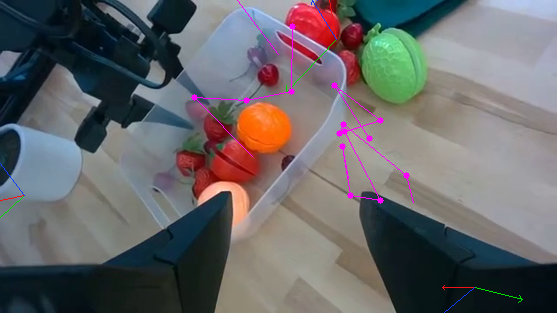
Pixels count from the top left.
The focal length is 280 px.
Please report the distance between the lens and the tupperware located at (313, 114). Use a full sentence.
The distance between the lens and the tupperware located at (313, 114) is 296 millimetres.

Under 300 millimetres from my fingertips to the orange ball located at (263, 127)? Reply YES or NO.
YES

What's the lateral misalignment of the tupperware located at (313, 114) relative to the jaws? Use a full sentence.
Seen from the wrist camera, the tupperware located at (313, 114) is offset from the fingertips by 26 millimetres right.

